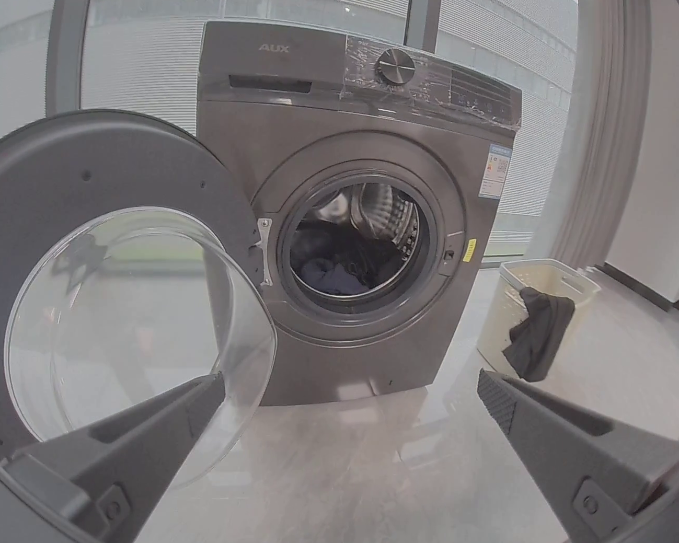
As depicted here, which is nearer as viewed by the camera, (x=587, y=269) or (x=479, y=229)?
(x=479, y=229)

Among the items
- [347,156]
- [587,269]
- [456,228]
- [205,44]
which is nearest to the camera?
[205,44]

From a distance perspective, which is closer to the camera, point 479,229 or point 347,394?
point 479,229

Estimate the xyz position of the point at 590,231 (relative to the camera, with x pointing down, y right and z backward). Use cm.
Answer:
(-23.4, 178.1, -146.6)

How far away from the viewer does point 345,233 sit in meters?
0.771

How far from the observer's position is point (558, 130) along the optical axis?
4.156ft

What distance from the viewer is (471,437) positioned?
648 millimetres

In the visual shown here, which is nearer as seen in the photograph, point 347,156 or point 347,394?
point 347,156

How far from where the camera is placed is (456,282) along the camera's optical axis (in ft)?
1.954

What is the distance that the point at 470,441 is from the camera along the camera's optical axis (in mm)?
639

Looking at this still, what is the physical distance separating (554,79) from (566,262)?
1.189 meters

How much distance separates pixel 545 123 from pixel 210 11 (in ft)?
6.071

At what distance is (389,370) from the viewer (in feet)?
2.296

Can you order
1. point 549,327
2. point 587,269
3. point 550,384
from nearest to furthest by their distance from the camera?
point 549,327
point 550,384
point 587,269

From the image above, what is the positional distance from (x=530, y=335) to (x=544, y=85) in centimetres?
147.3

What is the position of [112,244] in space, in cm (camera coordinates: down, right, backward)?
(-1.8, -19.3, -18.9)

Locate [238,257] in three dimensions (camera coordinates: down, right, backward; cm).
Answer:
(-1.8, -14.3, -37.2)

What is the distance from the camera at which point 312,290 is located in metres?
0.610

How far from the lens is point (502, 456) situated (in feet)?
1.935

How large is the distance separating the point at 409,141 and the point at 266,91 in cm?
24.5

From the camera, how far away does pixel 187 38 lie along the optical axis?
736mm

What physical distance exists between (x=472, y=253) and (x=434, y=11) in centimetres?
102.9

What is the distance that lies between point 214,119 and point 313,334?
451mm
